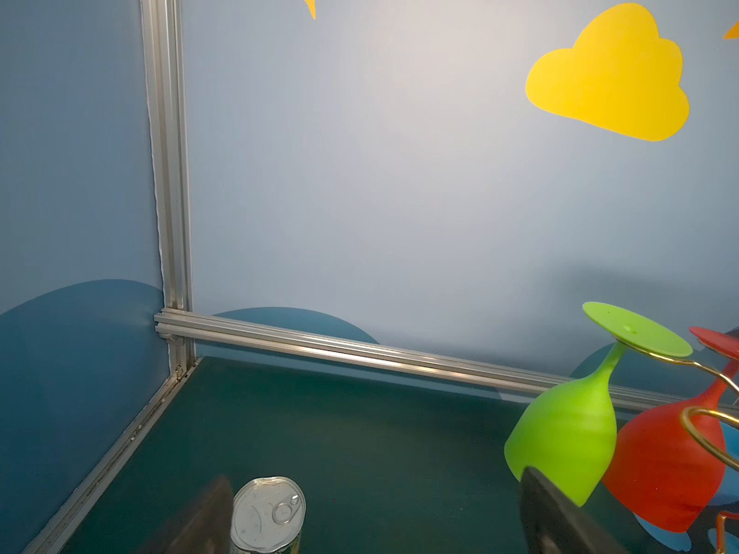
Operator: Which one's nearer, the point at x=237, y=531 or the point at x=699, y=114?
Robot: the point at x=237, y=531
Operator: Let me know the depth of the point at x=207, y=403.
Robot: 47.0 cm
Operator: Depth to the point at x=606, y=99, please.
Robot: 46.1 cm
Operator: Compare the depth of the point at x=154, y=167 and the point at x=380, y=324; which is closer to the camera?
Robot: the point at x=154, y=167
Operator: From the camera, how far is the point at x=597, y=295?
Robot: 56.6 cm
